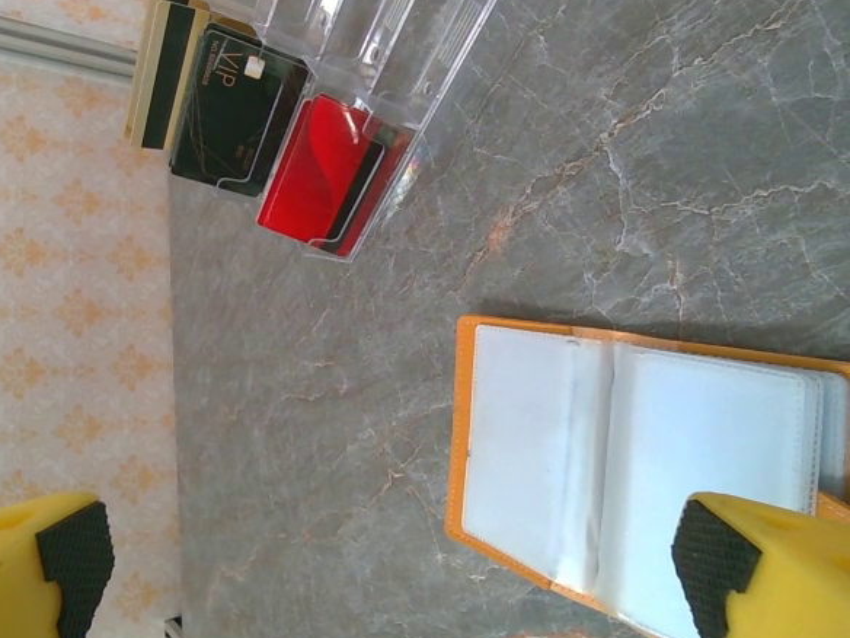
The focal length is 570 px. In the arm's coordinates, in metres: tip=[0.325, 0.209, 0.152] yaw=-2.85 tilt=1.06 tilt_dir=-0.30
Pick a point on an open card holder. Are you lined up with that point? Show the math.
Open card holder: pixel (676, 439)
Going straight down, the gripper lands at: (746, 438)
Error right in the image: about -0.021 m
Error up in the image: about -0.003 m
Image right, in the arm's axes = (cos(yaw), sin(yaw)) = (cos(-2.85), sin(-2.85)) = (-0.958, -0.287)
Image up, in the arm's axes = (-sin(yaw), cos(yaw)) = (0.287, -0.958)
Move = error right * image right + error up * image up = -0.021 * (-0.958, -0.287) + (-0.003) * (0.287, -0.958) = (0.019, 0.009) m
New position = tip + move = (0.325, 0.209) + (0.019, 0.009) = (0.344, 0.218) m
Length of the move = sqrt(0.019^2 + 0.009^2) = 0.021 m
Lined up (within 0.02 m)? 0.021 >= 0.02, so no
